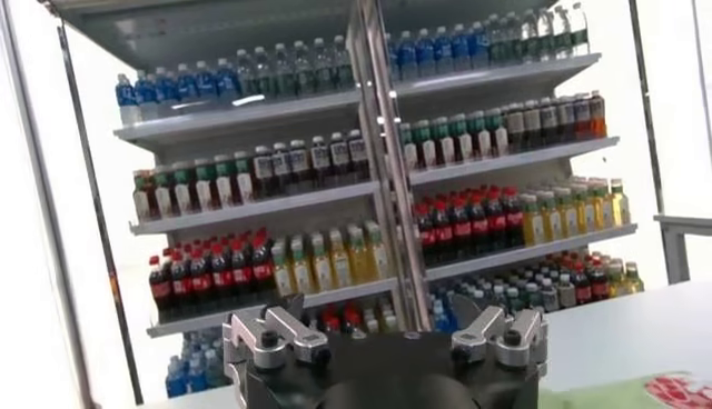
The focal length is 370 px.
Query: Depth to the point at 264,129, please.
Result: About 1.531 m.
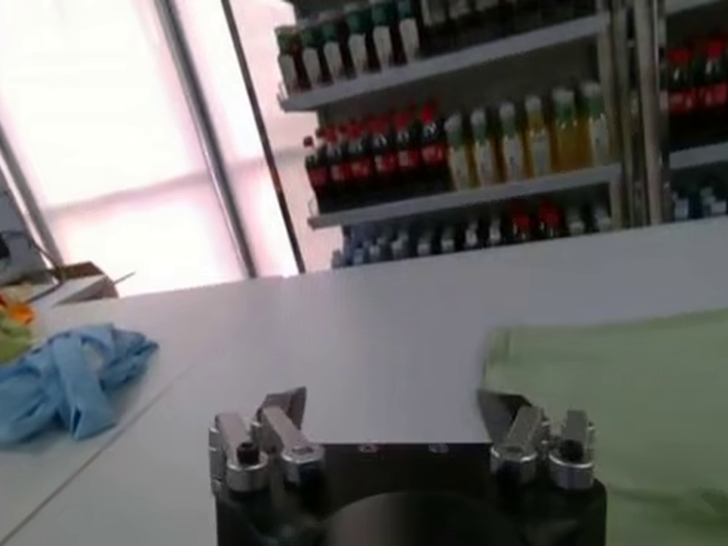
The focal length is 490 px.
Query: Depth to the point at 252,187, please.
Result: About 2.260 m.
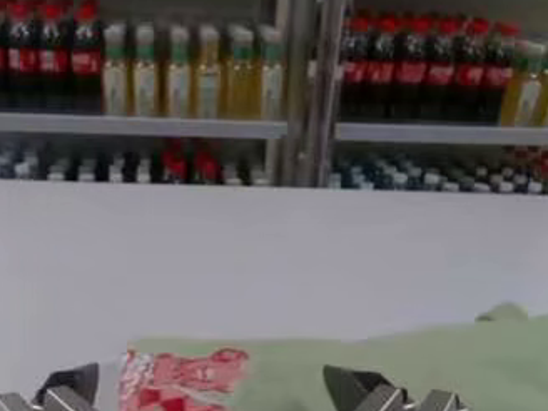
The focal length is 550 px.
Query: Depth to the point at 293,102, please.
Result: About 1.291 m.
